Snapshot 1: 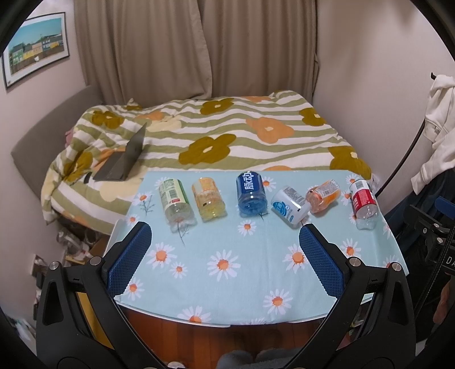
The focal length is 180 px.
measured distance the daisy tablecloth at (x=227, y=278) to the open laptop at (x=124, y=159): 67.3 cm
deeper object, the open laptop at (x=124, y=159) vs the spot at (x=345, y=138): the spot at (x=345, y=138)
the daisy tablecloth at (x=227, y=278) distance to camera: 29.4 cm
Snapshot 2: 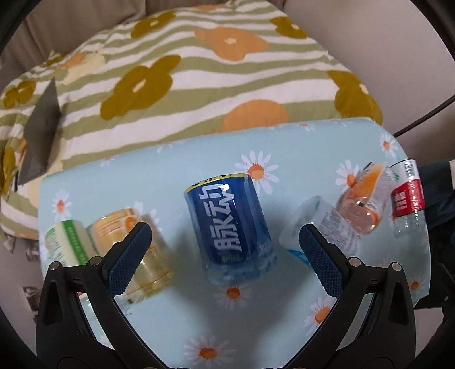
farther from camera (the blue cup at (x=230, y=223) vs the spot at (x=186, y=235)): the spot at (x=186, y=235)
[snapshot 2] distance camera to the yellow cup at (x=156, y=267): 12.8 cm
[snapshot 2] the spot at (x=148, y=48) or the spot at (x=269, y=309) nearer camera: the spot at (x=269, y=309)
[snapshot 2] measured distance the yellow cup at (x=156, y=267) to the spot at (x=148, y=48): 77.4 cm
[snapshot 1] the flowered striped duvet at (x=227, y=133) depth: 94.7 cm
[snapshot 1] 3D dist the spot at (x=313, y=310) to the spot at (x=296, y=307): 3.7 cm
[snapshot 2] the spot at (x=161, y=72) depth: 46.1 cm
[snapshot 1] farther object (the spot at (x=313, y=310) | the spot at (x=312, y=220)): the spot at (x=312, y=220)
